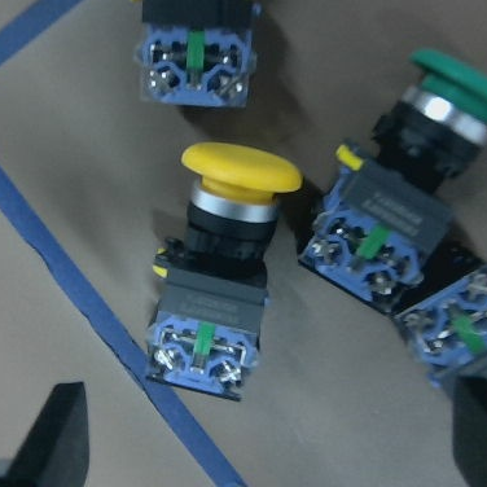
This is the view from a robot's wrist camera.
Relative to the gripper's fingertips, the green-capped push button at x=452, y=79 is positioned 5 cm to the right, 8 cm up and 2 cm forward.
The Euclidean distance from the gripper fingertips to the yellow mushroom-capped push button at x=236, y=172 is 6 cm.
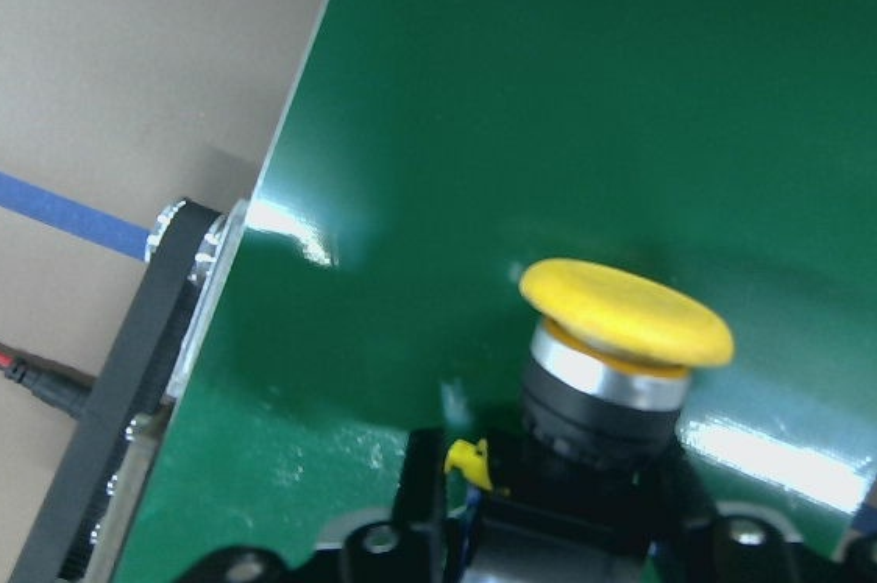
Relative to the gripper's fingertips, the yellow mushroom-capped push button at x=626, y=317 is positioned 1 cm to the right, 4 cm up and 4 cm back.
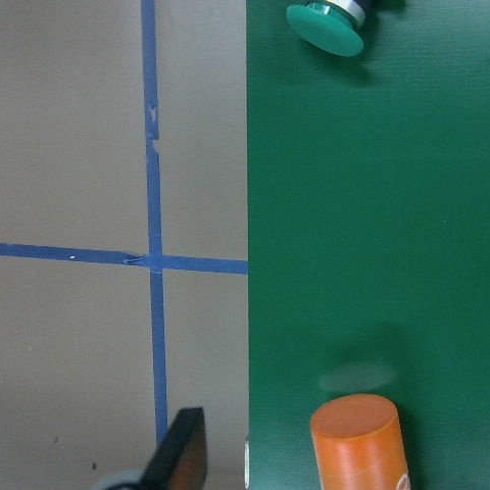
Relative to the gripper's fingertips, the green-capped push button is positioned 1 cm to the left, 15 cm up and 8 cm forward.
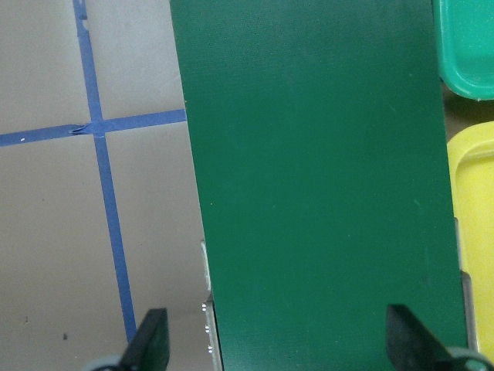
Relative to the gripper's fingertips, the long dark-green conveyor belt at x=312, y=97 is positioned 3 cm to the right, 10 cm up and 6 cm forward.
